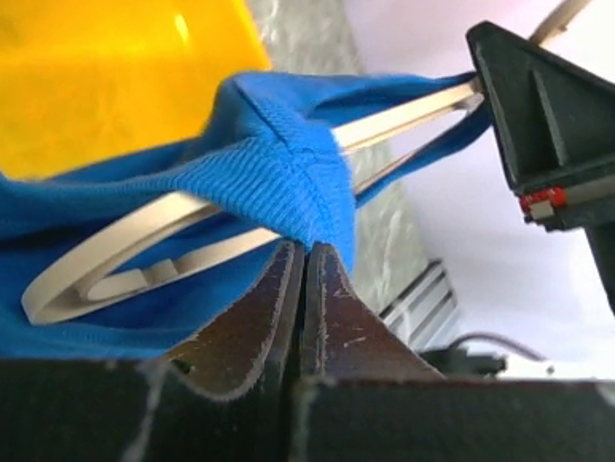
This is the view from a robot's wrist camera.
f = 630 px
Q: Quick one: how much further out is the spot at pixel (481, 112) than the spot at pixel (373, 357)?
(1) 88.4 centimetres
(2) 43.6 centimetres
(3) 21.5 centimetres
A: 3
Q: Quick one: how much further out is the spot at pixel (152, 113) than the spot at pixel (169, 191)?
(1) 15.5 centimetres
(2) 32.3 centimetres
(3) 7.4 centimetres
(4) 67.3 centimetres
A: 2
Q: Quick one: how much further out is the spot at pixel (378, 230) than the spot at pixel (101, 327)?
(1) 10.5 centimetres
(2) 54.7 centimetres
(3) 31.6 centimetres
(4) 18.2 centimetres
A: 2
